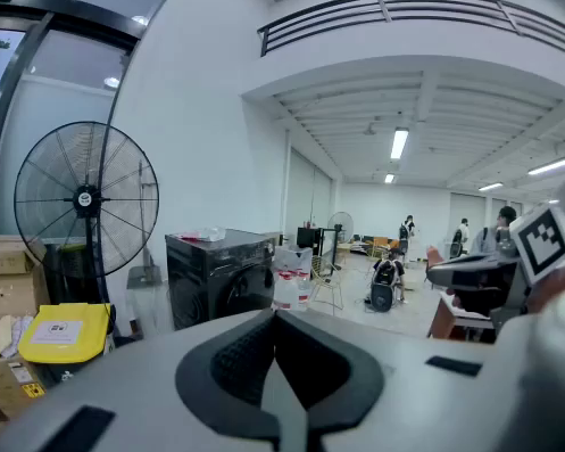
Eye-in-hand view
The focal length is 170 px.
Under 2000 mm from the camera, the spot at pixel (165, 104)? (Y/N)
Y
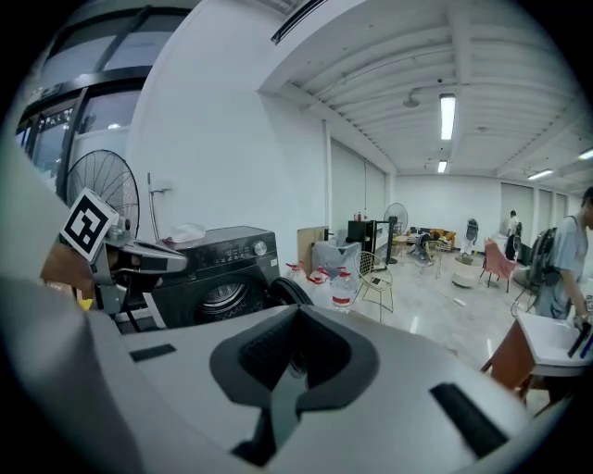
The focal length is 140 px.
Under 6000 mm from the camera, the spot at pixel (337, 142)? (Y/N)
Y
